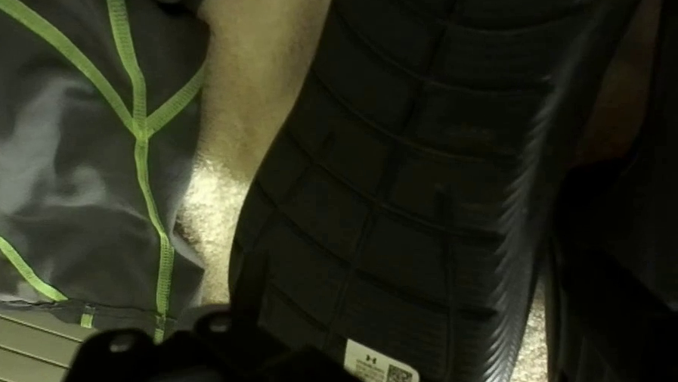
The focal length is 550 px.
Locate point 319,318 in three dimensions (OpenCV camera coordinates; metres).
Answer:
(-0.007, 0.044, 0.190)

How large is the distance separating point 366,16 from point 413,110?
0.031m

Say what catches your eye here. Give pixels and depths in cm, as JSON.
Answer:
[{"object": "sole", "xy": [407, 152], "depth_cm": 16.6}, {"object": "white label", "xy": [380, 371], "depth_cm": 18.0}]

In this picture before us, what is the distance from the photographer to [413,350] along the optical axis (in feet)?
0.571

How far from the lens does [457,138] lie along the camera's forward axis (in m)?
0.158

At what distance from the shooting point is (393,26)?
6.33 inches

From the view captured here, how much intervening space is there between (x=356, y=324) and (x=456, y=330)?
1.30 inches

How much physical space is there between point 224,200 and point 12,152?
0.092 metres

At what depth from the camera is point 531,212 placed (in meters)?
0.162

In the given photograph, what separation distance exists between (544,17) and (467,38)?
0.019m

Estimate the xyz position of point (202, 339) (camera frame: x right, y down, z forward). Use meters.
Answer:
(-0.027, 0.030, 0.109)

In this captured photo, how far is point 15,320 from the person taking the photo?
1.206 metres

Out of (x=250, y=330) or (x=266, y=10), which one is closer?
(x=250, y=330)

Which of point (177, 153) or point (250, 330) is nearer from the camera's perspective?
point (250, 330)

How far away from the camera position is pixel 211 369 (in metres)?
0.105

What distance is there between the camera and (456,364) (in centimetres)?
17.0

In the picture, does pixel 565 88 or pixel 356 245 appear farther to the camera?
pixel 356 245

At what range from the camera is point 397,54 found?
162 millimetres
